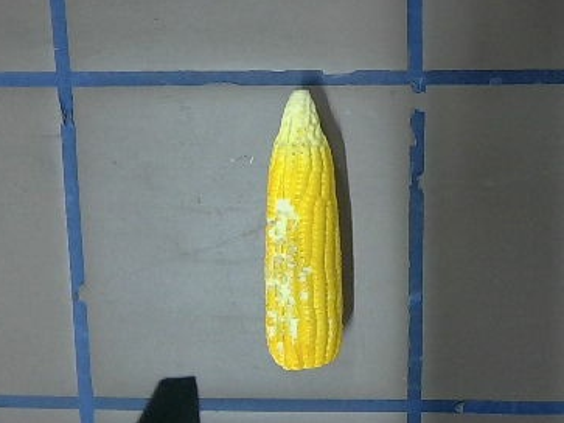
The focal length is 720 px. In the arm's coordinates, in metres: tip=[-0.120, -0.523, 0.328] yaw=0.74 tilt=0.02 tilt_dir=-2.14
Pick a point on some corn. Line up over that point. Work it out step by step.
Corn: pixel (302, 266)
Spot straight below the gripper: (387, 160)
Error right in the image: about -0.056 m
Error up in the image: about -0.060 m
Image right, in the arm's axes = (cos(yaw), sin(yaw)) = (cos(0.74), sin(0.74)) = (0.738, 0.674)
Image up, in the arm's axes = (-sin(yaw), cos(yaw)) = (-0.674, 0.738)
Move = error right * image right + error up * image up = -0.056 * (0.738, 0.674) + (-0.060) * (-0.674, 0.738) = (-0.001, -0.082) m
New position = tip + move = (-0.120, -0.523) + (-0.001, -0.082) = (-0.121, -0.605) m
Length of the move = sqrt((-0.001)^2 + (-0.082)^2) = 0.082 m
Lined up already (within 0.02 m)? 0.082 >= 0.02, so no
